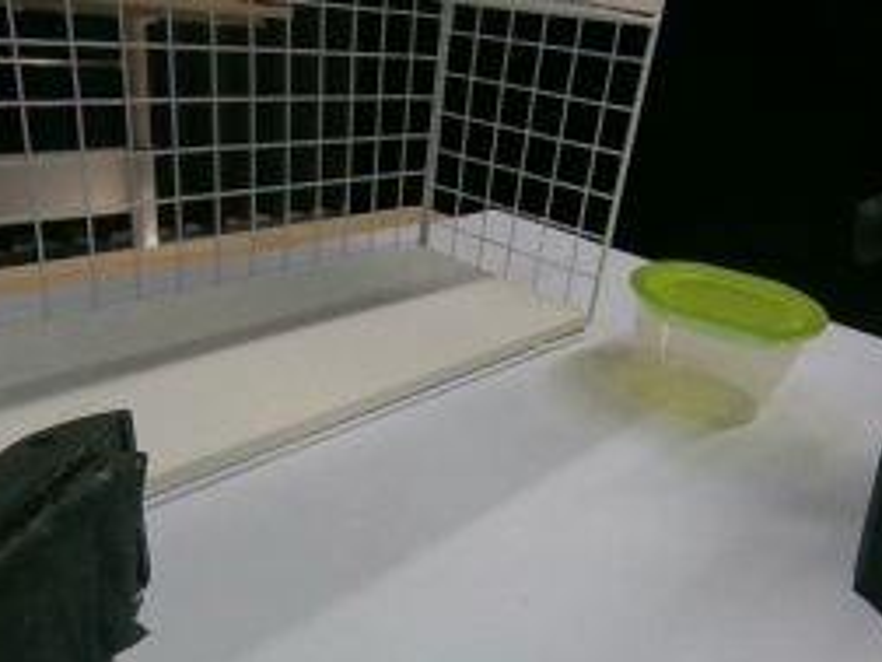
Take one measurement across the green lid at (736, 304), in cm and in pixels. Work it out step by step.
Physical size ~ 10.3 cm
Opposite edges: (631, 278), (825, 326)
Size in the image = sqrt((825 - 631)**2 + (326 - 278)**2) = 200 px
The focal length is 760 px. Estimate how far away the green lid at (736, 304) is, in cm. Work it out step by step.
Distance = focal length * physical size / size in the image = 760 * 10.3 / 200 = 39.1 cm
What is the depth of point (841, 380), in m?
0.49
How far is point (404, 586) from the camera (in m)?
0.27
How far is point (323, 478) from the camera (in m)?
0.33
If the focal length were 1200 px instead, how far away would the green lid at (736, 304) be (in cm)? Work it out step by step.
Distance = focal length * physical size / size in the image = 1200 * 10.3 / 200 = 61.8 cm
